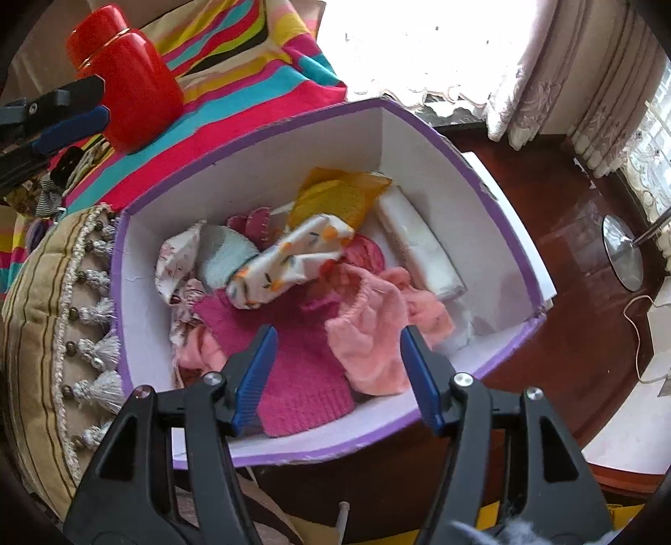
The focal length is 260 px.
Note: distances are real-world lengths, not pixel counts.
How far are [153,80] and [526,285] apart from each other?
44.0cm

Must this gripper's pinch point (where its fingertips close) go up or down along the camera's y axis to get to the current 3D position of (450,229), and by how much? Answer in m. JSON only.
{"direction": "up", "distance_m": 0.067}

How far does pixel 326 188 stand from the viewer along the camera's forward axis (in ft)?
0.922

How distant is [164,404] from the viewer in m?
0.062

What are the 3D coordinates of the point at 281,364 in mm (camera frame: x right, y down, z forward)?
(-44, 79, 184)

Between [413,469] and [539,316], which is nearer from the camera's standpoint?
[539,316]

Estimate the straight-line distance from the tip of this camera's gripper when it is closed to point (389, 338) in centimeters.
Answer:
6.9

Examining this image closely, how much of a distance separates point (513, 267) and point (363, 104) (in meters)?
0.195

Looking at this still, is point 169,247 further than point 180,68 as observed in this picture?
No

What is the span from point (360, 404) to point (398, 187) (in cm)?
22.3

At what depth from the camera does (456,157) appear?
17.9 cm

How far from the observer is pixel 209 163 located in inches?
8.21

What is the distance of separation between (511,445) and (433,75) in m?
1.093

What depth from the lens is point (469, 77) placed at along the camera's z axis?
77.4cm

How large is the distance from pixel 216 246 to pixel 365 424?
21.5cm

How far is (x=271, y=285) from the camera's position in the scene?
0.609 ft

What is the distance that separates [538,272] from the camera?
0.249 meters

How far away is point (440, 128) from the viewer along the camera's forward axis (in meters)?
0.940

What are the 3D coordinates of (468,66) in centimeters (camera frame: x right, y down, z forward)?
(52.6, -79.2, 72.5)

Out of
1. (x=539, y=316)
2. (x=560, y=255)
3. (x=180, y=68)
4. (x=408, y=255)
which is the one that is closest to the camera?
(x=539, y=316)

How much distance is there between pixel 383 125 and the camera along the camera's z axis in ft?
0.795

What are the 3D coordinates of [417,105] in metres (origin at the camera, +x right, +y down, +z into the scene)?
(0.303, -0.604, 0.830)

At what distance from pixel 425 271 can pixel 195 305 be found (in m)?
0.204

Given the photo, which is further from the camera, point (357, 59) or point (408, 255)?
point (357, 59)

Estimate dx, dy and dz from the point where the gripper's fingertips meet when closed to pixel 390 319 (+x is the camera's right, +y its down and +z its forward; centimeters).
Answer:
(3.7, 0.7, 5.8)

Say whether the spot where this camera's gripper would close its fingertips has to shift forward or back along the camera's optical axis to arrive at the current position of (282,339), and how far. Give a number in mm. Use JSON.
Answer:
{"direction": "forward", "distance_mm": 64}

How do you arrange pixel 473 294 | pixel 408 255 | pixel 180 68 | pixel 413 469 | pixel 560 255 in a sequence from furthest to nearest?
pixel 560 255 → pixel 413 469 → pixel 180 68 → pixel 408 255 → pixel 473 294
